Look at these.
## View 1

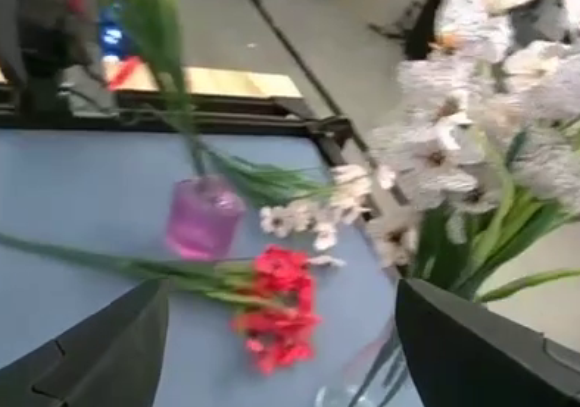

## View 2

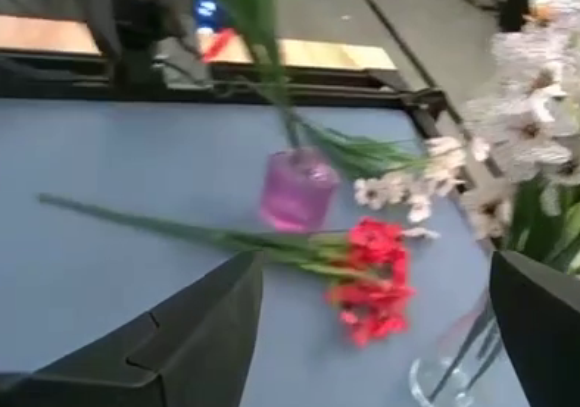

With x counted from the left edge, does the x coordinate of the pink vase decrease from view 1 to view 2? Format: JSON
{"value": "no"}
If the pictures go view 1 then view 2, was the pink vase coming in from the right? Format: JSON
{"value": "no"}
